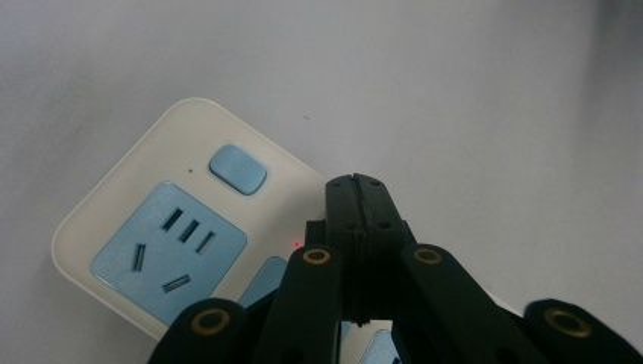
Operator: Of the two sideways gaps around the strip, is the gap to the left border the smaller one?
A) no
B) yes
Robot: B
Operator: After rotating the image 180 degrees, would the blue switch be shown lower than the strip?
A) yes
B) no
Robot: A
